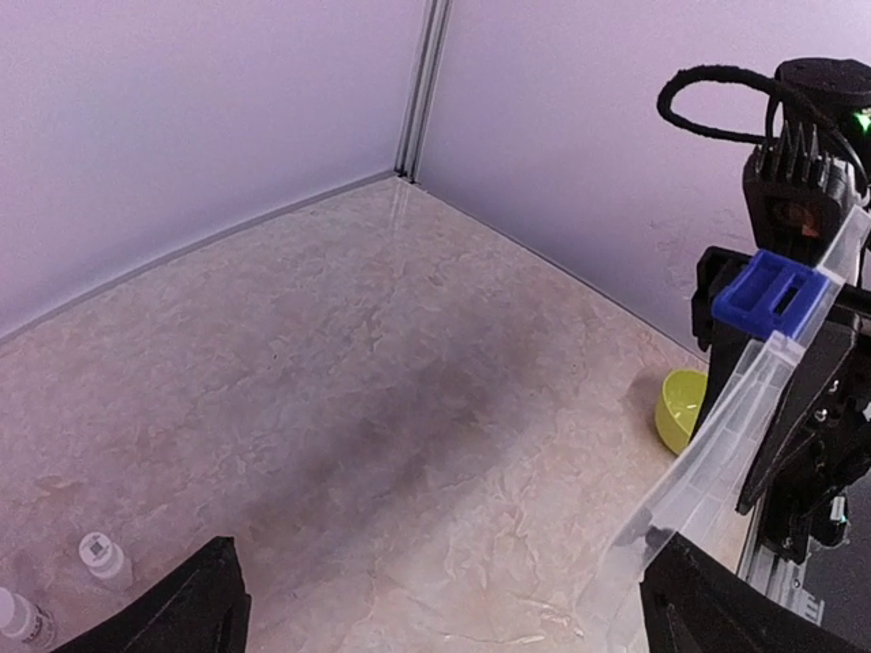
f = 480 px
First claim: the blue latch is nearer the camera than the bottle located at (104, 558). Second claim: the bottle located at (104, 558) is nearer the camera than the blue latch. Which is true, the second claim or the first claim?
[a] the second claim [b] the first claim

[b] the first claim

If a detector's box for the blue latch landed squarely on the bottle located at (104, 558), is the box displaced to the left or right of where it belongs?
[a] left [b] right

[a] left

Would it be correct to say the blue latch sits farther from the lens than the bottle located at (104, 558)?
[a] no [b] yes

[a] no

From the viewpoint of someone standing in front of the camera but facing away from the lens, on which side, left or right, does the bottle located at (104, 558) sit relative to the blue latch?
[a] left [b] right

[a] left

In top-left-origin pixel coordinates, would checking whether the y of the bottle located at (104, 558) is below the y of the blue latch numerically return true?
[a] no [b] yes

[a] no

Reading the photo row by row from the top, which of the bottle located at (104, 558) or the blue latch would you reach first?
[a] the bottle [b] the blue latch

[b] the blue latch

